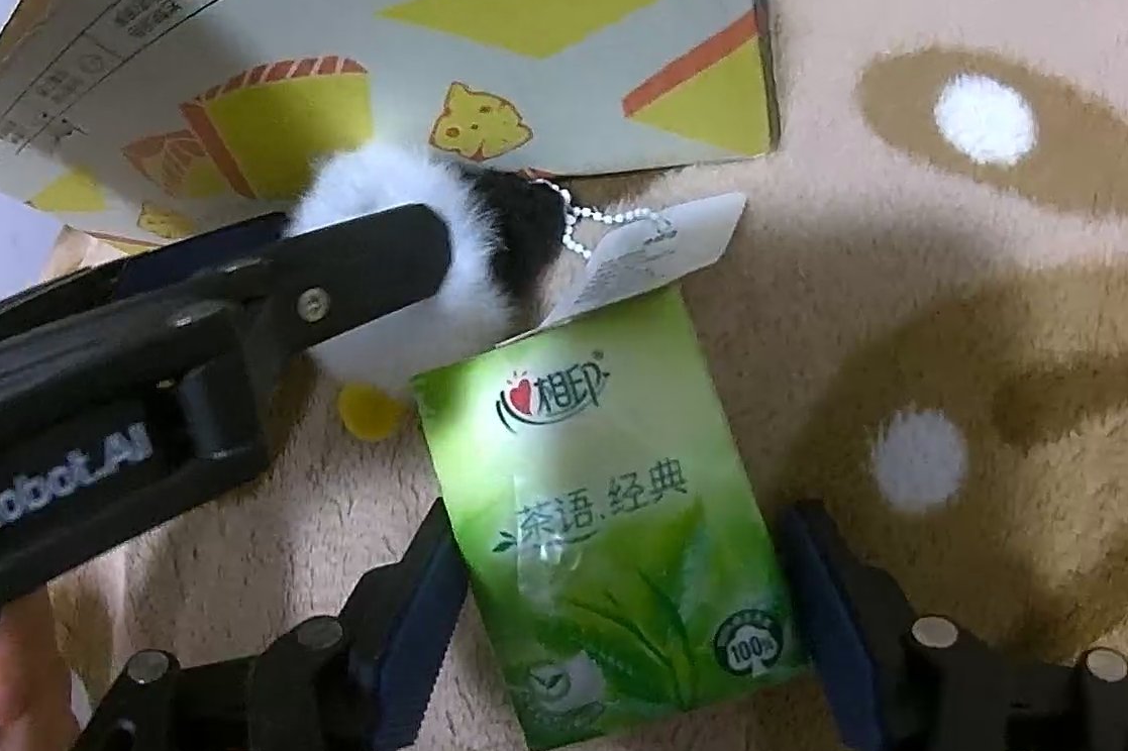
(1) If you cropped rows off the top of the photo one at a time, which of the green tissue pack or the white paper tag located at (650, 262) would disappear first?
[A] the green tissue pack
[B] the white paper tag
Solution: B
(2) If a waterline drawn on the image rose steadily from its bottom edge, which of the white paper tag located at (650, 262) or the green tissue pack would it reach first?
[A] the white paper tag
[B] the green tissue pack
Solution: B
